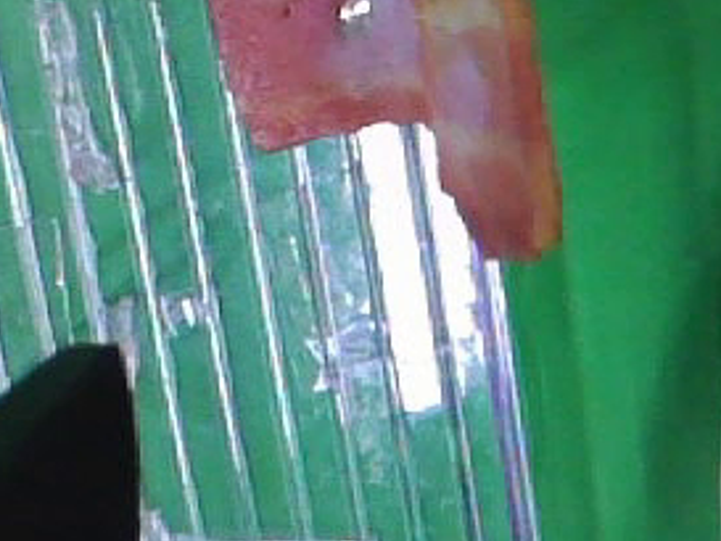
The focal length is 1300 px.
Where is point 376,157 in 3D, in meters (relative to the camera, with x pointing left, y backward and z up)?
(-0.003, -0.243, 0.021)

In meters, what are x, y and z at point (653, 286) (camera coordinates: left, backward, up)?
(-0.054, -0.241, -0.003)

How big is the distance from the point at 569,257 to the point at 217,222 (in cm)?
6.7

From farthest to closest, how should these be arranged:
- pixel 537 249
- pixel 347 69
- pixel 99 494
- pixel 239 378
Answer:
pixel 239 378 > pixel 347 69 > pixel 537 249 > pixel 99 494

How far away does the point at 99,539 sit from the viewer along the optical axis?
11.6cm

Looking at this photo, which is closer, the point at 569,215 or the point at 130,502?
the point at 130,502

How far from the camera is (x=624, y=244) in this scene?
0.786 ft

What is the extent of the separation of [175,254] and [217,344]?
1.9 centimetres

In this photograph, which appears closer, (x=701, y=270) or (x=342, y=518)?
(x=701, y=270)

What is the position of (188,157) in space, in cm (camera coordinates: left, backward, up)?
(3.2, -25.0, 2.2)

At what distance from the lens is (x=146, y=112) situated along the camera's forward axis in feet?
0.82

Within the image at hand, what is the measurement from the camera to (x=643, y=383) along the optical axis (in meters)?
0.25

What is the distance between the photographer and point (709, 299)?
0.787ft

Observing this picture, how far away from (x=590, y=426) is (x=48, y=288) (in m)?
0.11

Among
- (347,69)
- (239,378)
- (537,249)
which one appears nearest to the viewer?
(537,249)

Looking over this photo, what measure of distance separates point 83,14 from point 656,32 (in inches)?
4.18

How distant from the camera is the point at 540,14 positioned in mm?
230

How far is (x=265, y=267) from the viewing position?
0.25 m

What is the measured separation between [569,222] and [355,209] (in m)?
0.04

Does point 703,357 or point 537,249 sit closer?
point 537,249

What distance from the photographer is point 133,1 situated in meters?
0.24

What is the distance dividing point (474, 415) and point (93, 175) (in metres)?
0.09

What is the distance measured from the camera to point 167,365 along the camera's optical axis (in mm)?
263
